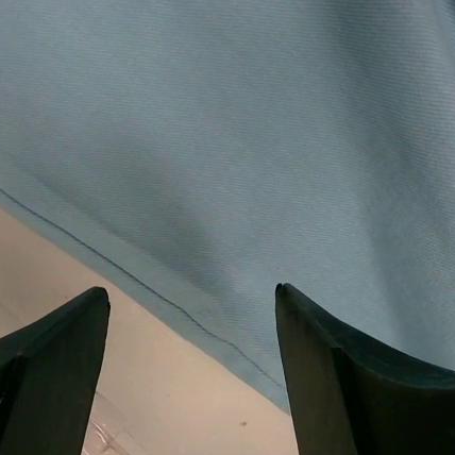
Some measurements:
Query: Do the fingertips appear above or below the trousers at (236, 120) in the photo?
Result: In the photo, the fingertips are below the trousers at (236, 120).
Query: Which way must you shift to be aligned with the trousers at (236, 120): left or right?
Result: I'm going with right.
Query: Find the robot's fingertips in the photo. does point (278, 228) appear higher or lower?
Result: Point (278, 228) is higher in the photo.
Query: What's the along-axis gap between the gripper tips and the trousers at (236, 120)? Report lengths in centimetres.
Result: 8.0 centimetres forward.
